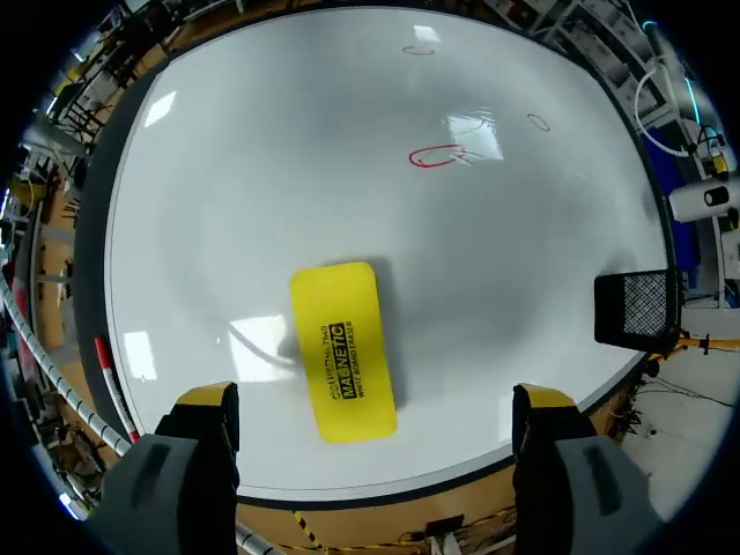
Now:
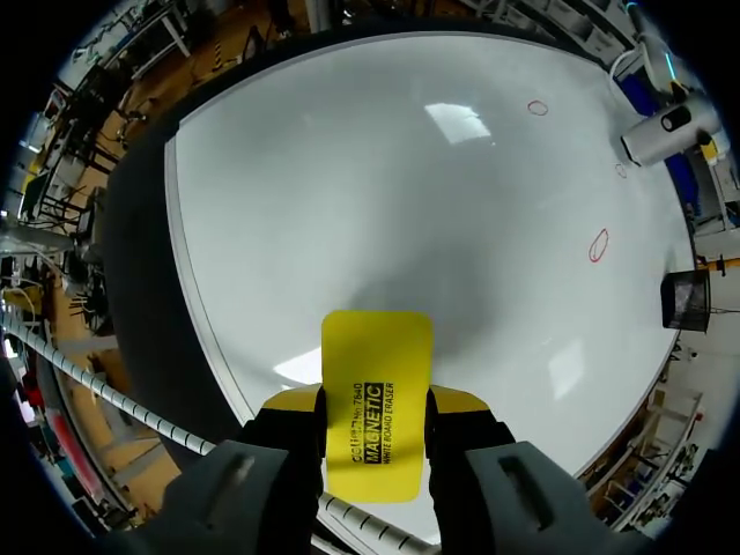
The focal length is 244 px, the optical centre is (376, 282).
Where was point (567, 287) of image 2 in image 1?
[349, 174]
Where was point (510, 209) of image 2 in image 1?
[307, 106]
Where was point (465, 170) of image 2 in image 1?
[286, 84]
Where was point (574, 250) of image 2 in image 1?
[378, 145]
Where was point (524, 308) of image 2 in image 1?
[279, 178]
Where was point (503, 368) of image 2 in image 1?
[239, 227]
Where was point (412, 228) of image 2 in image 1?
[226, 118]
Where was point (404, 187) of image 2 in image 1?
[238, 96]
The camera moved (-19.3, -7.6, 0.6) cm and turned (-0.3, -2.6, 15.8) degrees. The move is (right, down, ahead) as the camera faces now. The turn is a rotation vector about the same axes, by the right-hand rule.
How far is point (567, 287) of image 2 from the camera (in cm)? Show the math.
In image 1: (349, 174)
Lens distortion: too large to triangulate
Depth ≈ 15.8 cm
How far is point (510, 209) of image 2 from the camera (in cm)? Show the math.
In image 1: (307, 106)
Lens distortion: too large to triangulate
Depth ≈ 16.0 cm
